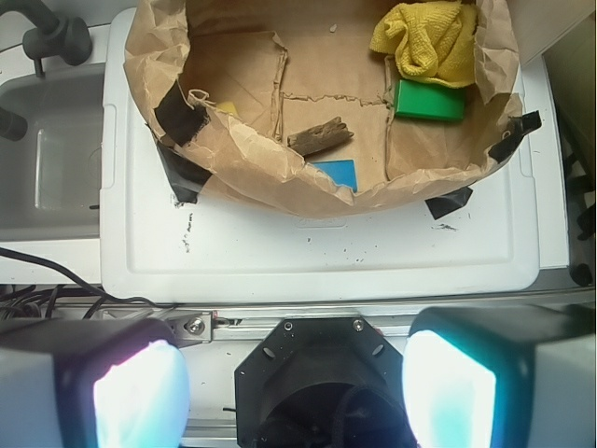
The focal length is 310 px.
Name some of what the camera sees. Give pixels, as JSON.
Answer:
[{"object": "blue block", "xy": [335, 174]}]

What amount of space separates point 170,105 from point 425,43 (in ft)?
0.667

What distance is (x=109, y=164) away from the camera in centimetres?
28.9

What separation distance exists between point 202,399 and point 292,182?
23.3 centimetres

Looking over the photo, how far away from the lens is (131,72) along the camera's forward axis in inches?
7.37

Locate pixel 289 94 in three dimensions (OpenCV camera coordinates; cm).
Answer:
(0.6, -12.8, 29.1)

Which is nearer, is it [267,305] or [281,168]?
[281,168]

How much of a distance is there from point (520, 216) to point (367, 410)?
232 mm

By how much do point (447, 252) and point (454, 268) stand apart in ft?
0.051

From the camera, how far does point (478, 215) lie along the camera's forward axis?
0.279m

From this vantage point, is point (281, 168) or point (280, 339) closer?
point (281, 168)

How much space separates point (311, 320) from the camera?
0.860 ft

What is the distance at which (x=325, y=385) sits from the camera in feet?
0.615

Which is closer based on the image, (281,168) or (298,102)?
(281,168)

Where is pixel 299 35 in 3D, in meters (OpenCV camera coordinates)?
(0.016, -0.191, 0.295)

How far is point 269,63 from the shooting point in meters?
0.290

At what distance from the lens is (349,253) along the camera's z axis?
0.281 m

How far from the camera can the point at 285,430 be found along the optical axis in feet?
0.608
